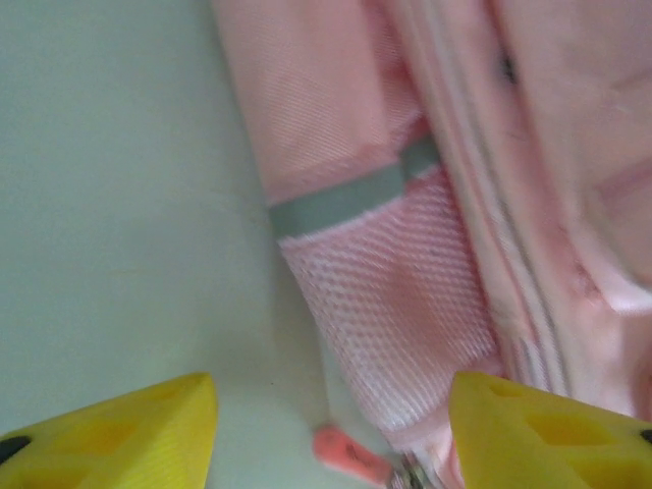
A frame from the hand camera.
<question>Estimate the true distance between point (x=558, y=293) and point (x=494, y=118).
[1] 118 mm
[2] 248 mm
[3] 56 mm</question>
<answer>[3] 56 mm</answer>
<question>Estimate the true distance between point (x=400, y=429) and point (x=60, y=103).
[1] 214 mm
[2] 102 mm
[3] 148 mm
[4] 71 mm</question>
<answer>[3] 148 mm</answer>
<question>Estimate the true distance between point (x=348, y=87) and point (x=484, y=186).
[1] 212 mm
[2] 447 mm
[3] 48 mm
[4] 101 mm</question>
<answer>[3] 48 mm</answer>
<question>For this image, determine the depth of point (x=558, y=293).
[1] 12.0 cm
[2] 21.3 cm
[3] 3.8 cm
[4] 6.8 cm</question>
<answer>[1] 12.0 cm</answer>
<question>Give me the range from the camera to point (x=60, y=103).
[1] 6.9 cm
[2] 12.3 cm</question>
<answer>[2] 12.3 cm</answer>
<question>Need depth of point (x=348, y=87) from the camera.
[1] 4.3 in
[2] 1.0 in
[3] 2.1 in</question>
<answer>[1] 4.3 in</answer>
